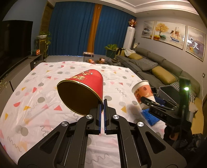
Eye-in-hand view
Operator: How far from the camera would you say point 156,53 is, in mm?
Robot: The camera is 1987 millimeters from point 156,53.
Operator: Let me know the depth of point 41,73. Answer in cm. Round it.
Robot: About 35 centimeters.
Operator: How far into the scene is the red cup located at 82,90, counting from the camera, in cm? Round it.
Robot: Depth: 16 centimeters.
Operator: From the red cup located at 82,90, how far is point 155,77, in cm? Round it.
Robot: That's roughly 191 centimeters.
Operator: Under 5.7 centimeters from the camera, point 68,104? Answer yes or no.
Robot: no
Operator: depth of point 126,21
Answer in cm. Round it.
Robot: Somewhere near 260 centimeters.
